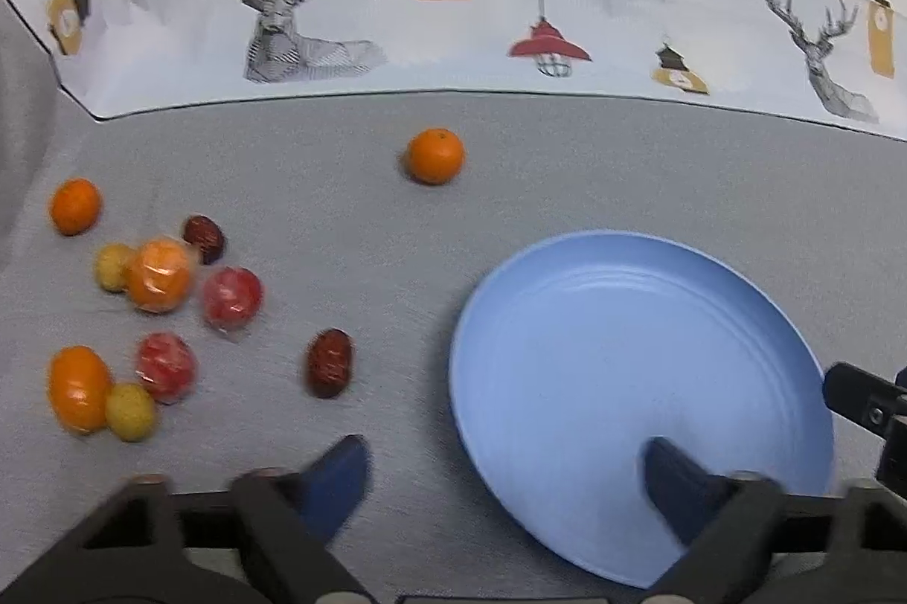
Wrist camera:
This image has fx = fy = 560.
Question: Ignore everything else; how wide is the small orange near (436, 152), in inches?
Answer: 1.5 in.

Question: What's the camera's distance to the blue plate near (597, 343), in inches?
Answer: 11.3 in.

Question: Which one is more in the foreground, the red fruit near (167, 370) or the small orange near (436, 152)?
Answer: The red fruit.

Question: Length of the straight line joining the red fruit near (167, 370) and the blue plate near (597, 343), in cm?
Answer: 21.3 cm.

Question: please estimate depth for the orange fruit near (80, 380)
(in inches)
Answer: 7.7 in.

